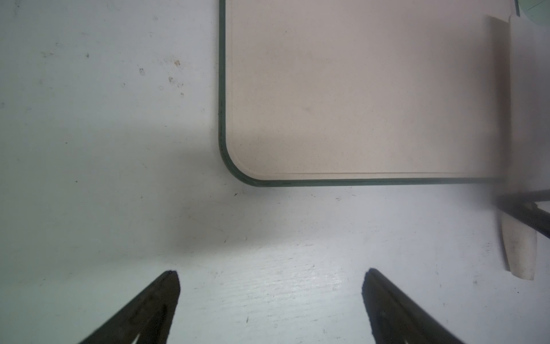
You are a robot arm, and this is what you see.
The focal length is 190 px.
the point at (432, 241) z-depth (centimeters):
20.3
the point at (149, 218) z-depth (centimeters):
14.4
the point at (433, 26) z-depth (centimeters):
22.8
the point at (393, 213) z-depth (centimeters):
19.4
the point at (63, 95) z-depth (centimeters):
13.8
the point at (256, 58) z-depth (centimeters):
17.2
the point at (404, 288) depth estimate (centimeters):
19.1
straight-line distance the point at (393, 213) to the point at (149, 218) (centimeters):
22.0
